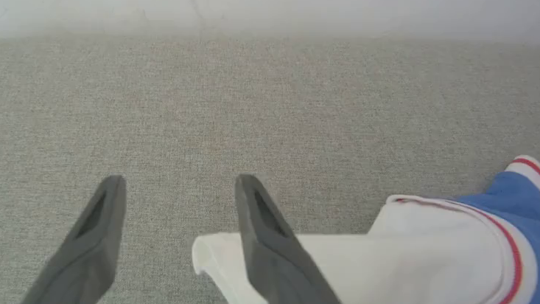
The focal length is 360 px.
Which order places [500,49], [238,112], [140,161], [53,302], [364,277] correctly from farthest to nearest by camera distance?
[500,49]
[238,112]
[140,161]
[364,277]
[53,302]

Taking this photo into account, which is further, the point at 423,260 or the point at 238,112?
the point at 238,112

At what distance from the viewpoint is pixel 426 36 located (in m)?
0.45

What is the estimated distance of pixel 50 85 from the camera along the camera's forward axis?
0.26m

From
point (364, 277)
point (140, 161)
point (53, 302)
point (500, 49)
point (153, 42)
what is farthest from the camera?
point (500, 49)

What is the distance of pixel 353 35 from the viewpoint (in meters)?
0.44

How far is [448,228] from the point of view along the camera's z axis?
0.20m

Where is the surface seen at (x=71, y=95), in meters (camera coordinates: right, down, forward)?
(-0.152, -0.043, 0.256)

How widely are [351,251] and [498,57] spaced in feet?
0.89

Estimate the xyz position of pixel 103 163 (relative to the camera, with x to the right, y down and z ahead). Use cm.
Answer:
(-10.7, 0.8, 22.1)

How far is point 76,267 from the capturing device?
2.74 inches

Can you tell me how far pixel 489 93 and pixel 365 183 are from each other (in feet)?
0.49

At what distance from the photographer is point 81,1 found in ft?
1.21

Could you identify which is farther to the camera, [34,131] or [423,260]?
[34,131]

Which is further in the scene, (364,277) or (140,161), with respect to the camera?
(140,161)

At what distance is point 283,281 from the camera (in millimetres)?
78

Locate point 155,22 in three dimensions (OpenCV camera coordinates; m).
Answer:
(-0.132, -0.151, 0.403)

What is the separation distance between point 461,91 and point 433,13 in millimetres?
156

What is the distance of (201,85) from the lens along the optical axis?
277 millimetres

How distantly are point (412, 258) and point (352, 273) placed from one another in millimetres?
29

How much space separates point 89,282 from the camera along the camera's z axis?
70 millimetres

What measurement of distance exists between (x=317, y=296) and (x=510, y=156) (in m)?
0.25

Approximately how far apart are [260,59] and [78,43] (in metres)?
0.17
